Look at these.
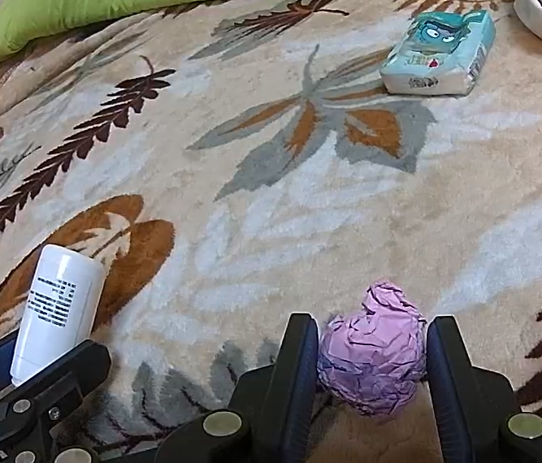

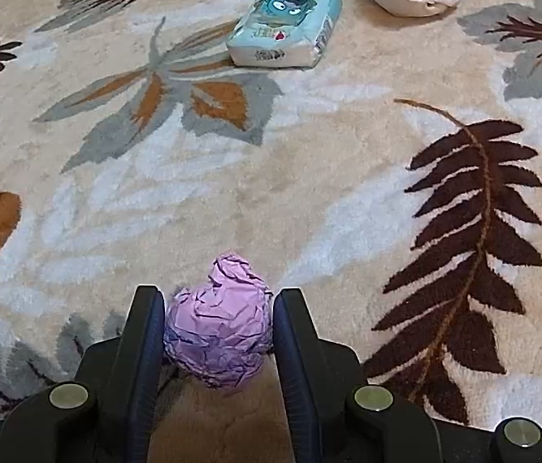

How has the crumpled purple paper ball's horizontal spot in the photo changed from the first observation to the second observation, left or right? Left.
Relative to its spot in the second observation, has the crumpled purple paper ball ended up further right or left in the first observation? Right.
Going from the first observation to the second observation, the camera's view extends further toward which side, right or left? Right.
